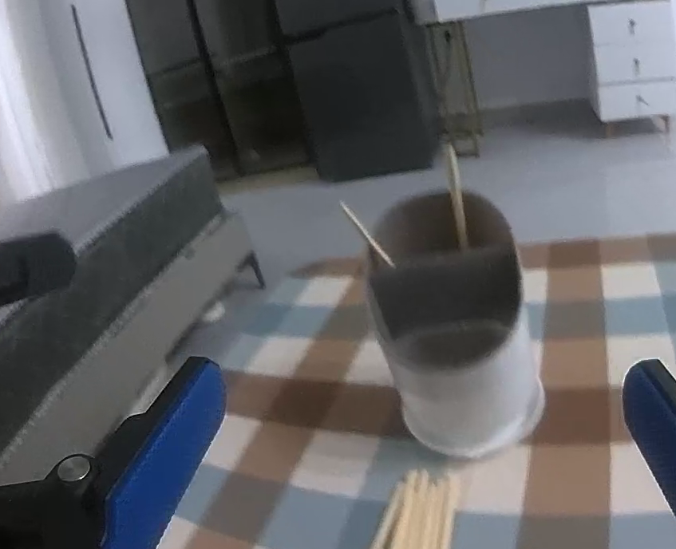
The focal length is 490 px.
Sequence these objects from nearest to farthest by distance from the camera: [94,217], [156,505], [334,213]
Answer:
[156,505], [94,217], [334,213]

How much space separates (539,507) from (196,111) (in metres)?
2.24

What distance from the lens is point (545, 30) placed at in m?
1.89

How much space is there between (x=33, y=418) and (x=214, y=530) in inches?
21.67

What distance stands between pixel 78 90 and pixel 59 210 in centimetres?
154.8

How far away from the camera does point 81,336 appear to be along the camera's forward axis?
2.773 ft

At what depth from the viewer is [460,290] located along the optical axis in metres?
0.34

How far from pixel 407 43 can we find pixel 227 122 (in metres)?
0.92

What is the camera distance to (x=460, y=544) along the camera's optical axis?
292 millimetres

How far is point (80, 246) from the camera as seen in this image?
85.8cm

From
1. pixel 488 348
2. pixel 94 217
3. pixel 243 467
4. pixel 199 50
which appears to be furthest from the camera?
pixel 199 50

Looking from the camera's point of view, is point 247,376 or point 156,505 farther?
point 247,376

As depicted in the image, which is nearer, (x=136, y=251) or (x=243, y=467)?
(x=243, y=467)

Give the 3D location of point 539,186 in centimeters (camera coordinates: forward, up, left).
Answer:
(149.6, 28.4, -65.7)

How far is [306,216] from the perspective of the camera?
5.950 ft

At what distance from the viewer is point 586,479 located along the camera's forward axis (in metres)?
0.30

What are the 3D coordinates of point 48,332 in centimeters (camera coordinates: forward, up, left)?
(76.8, -11.4, 52.2)

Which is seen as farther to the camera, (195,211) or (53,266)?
(195,211)

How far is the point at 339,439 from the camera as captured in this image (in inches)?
16.28

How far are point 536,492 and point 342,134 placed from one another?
1757 millimetres

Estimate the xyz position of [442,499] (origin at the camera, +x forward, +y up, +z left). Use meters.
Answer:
(0.328, -0.166, -0.069)

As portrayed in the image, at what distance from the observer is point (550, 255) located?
1.802ft

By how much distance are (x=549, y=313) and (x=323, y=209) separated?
1.41 metres
